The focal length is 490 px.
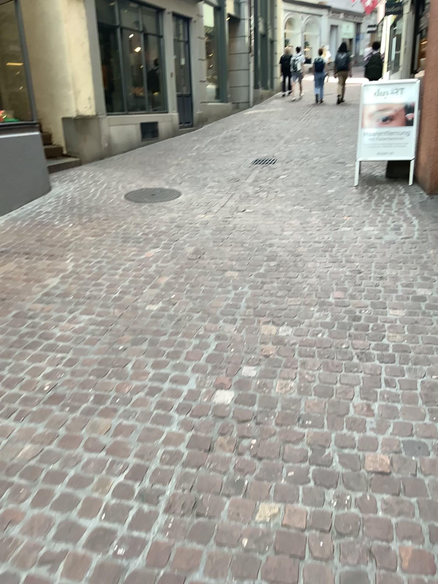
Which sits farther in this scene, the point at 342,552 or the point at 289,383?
the point at 289,383

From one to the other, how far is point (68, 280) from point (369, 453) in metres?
2.64

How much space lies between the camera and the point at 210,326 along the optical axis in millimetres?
2998

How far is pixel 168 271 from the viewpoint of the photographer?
3826 millimetres

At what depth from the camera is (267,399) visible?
2.32 metres

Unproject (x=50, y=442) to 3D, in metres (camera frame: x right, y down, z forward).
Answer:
(-0.74, 0.69, 2.14)

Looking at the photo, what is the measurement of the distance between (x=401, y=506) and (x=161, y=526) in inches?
33.4

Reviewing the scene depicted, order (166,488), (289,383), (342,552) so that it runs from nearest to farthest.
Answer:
(342,552)
(166,488)
(289,383)

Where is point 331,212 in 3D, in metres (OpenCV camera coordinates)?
(1.15, -0.75, 4.95)

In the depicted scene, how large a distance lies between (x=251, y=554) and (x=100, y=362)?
143 cm

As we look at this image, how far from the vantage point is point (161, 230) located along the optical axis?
187 inches

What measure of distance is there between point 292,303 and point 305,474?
4.80 ft

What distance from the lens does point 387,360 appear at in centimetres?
253

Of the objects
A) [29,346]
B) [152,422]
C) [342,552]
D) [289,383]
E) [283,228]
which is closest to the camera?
[342,552]

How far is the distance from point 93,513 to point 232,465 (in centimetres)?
55

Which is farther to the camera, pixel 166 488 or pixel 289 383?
pixel 289 383

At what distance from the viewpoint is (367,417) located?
215 centimetres

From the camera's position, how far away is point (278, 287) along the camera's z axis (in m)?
3.44

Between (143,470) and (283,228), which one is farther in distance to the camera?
(283,228)

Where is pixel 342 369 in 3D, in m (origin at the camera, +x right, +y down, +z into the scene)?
(0.64, 0.43, 2.49)

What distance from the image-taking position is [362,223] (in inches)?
179

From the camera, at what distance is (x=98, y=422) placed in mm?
2248

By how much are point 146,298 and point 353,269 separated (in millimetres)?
1543
